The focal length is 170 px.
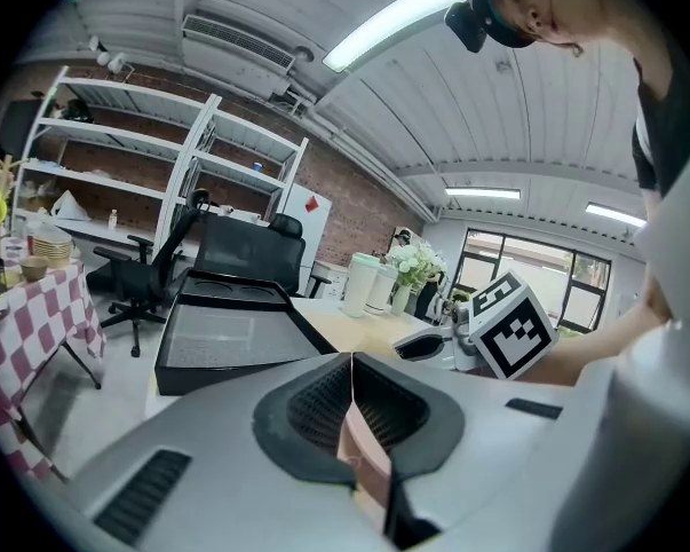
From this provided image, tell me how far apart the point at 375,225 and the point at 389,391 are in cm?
346.7

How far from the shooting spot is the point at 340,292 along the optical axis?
8.047 ft

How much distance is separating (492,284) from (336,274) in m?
2.212

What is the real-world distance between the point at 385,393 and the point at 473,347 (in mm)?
110

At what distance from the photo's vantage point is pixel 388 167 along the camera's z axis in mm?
2986

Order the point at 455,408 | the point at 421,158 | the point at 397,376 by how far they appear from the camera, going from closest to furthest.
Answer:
the point at 455,408 < the point at 397,376 < the point at 421,158

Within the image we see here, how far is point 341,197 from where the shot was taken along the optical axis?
2.677 meters

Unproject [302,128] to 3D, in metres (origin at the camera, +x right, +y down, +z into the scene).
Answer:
(-0.612, -2.077, 1.953)

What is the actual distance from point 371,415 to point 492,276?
4.539 m

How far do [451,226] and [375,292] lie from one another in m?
4.274

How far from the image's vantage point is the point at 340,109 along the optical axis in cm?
178.6

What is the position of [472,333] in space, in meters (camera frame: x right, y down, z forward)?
(0.101, 0.047, 0.116)

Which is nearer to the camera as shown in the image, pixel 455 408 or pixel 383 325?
pixel 455 408

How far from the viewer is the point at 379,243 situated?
3536 mm

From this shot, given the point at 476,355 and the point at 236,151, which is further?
the point at 236,151

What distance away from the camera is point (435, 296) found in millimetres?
3453

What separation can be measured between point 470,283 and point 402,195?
259.4cm

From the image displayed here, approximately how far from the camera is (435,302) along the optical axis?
3.410 m

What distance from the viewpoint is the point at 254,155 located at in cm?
172.0

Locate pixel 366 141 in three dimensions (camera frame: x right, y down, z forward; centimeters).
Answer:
(35.0, -221.1, 238.1)

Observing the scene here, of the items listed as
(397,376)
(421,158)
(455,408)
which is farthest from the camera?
(421,158)

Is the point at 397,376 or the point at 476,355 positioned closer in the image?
the point at 397,376

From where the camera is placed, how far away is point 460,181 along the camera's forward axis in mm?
2508
